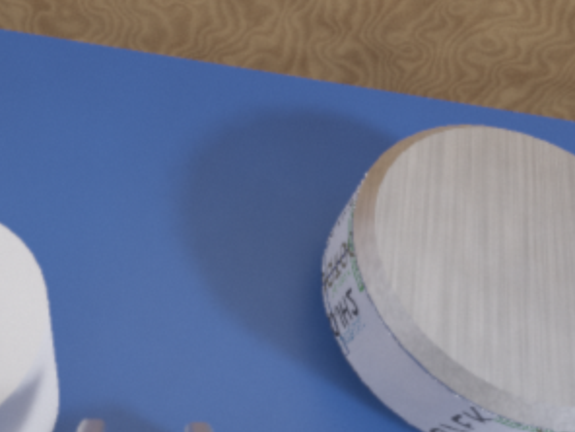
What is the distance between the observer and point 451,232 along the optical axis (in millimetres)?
176

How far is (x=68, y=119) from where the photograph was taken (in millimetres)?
206

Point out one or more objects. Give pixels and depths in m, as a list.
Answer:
- can [502,292]: 0.170 m

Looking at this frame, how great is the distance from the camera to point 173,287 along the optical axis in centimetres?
18.7

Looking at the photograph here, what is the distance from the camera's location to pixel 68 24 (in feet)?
1.856

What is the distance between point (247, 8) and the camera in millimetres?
556
